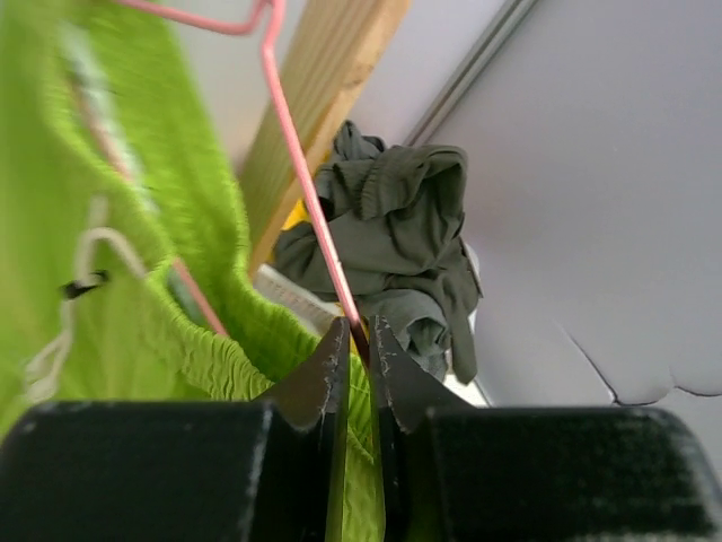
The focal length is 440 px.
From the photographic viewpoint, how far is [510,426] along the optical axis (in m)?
0.03

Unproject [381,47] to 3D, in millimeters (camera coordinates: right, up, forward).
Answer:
(9, 106, 211)

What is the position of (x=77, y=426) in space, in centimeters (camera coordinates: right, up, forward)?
(-2.2, -1.2, 3.4)

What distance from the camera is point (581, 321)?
0.68 metres

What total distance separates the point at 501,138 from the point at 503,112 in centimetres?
4.0

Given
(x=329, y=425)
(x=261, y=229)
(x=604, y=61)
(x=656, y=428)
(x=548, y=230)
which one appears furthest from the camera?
(x=548, y=230)

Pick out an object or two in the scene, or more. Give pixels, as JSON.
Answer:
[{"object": "pink hanger wire", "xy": [299, 158]}]

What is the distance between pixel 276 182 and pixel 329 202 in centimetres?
31.4

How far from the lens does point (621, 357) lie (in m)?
0.64

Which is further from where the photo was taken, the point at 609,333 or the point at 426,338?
the point at 609,333

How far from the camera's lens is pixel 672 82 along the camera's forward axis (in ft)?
1.75

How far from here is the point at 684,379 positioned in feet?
1.92

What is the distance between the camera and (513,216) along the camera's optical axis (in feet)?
2.39

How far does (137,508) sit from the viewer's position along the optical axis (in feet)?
0.10

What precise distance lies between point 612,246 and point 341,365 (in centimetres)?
63.3

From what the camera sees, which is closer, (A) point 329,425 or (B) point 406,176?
(A) point 329,425

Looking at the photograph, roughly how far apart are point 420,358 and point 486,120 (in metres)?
0.42

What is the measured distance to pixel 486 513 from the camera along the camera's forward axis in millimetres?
30
